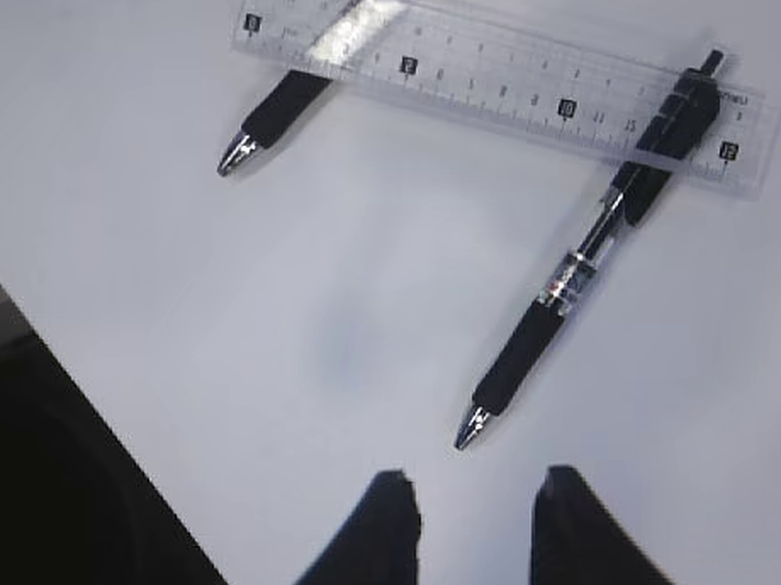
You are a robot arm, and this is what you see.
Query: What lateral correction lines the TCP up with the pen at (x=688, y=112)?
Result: Maybe 71 mm right.
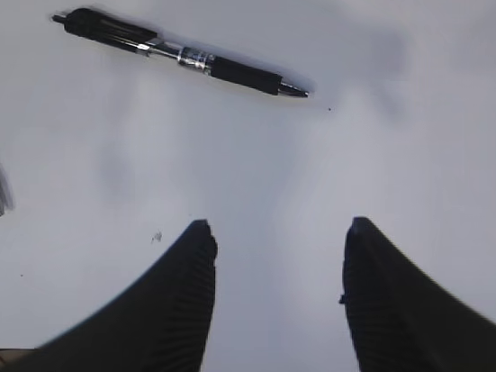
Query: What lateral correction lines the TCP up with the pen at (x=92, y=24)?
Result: Maybe 98 mm left.
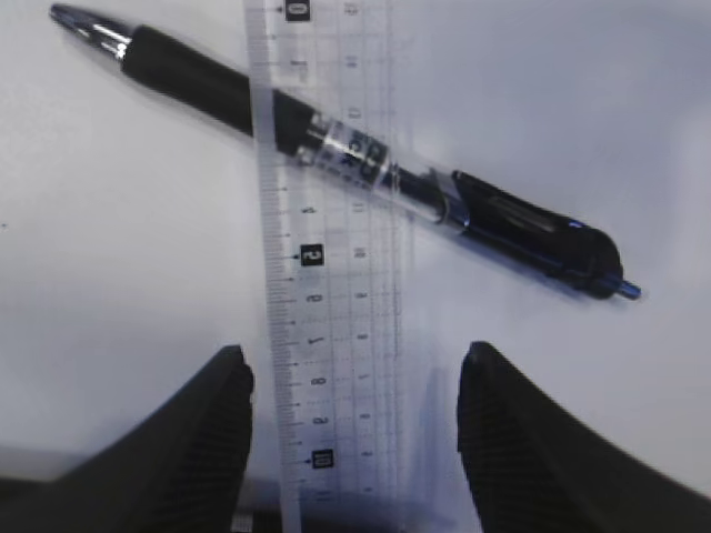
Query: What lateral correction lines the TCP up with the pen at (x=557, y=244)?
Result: Maybe 50 mm right.
